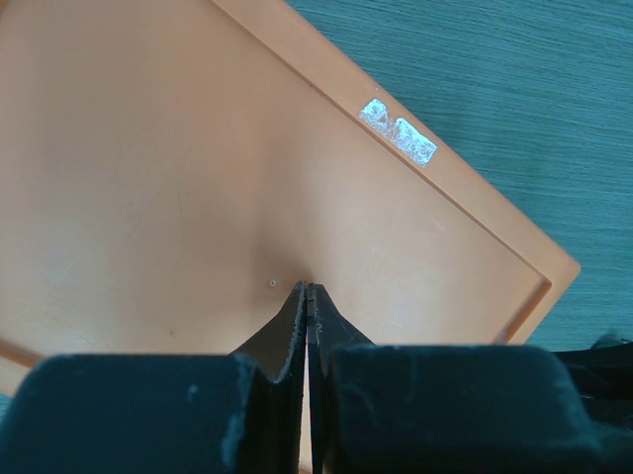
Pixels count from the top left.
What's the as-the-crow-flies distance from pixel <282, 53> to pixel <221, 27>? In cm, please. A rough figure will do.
2cm.
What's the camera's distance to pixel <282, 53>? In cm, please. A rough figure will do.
12cm.
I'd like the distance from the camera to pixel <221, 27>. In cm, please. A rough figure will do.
12cm.
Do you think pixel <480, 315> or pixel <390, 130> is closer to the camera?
Pixel <390, 130>.
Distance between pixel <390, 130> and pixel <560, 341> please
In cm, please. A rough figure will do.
35cm.
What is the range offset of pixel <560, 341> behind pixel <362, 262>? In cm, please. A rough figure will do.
23cm.
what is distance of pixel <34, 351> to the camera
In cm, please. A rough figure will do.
14cm.
